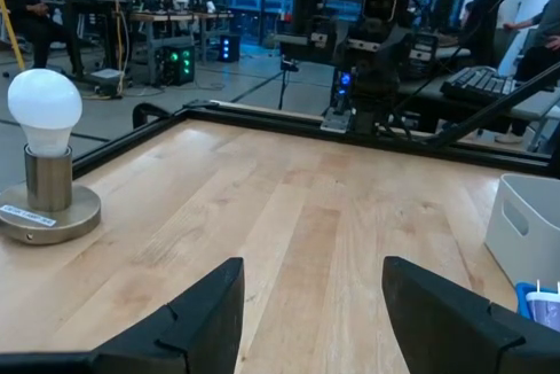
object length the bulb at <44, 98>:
0.079 m
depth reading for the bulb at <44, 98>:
0.321 m
